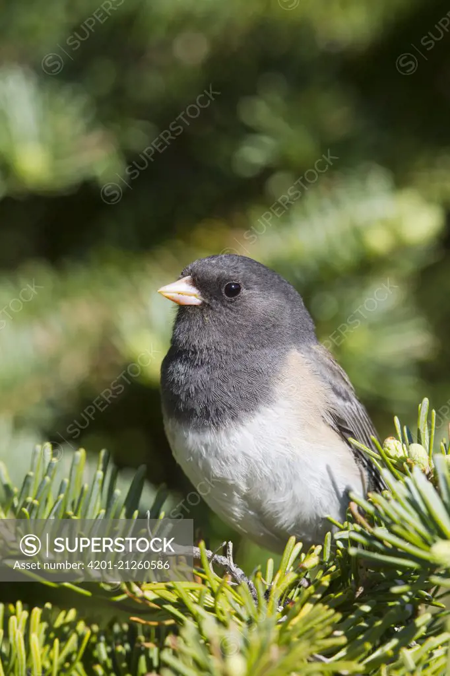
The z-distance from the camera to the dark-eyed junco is 24 centimeters.
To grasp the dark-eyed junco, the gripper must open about 5 centimeters.
